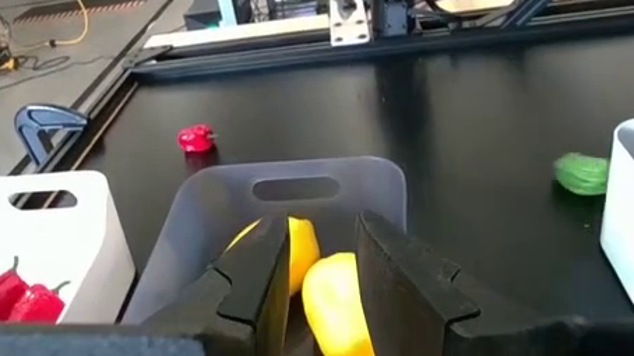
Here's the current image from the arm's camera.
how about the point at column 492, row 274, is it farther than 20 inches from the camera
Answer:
nope
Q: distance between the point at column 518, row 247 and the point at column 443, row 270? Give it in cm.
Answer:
~26.9 centimeters
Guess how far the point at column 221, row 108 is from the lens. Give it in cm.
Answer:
~52.3 centimeters
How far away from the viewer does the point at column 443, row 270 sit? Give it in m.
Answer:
~0.077 meters
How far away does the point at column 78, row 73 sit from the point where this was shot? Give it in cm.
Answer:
~292.6 centimeters
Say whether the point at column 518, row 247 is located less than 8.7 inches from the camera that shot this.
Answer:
nope
